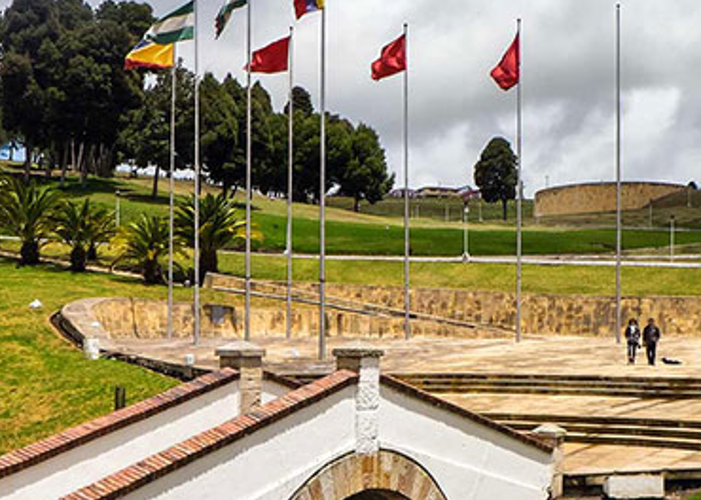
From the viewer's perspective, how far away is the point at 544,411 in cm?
2137

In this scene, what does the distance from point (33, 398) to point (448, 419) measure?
1225 cm

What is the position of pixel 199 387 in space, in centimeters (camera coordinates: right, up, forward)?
(-224, -206, 1585)

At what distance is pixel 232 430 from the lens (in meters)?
12.6

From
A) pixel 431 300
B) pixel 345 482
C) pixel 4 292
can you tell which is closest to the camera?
pixel 345 482

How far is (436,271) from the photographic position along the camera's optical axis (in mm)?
49328

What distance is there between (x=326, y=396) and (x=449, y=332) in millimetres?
27059

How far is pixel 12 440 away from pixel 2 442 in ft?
0.62

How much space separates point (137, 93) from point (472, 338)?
43.0m

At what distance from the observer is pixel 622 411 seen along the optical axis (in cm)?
2116

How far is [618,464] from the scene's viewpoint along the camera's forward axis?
1810 cm

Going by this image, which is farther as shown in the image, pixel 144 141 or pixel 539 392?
pixel 144 141

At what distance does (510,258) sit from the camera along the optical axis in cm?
5631

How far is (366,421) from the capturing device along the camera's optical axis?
47.5 ft

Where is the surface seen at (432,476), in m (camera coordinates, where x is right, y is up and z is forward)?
(1.23, -3.38, 15.47)

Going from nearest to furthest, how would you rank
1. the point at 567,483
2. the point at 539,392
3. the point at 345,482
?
the point at 345,482, the point at 567,483, the point at 539,392

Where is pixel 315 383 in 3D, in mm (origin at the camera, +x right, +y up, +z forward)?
(-460, -1783, 13979)

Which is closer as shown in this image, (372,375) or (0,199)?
(372,375)

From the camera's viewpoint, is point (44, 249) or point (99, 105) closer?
point (44, 249)

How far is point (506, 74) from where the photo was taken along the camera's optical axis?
32197 millimetres

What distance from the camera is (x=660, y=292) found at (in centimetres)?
4140

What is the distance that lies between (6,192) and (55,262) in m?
3.54

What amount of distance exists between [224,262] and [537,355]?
78.6 ft
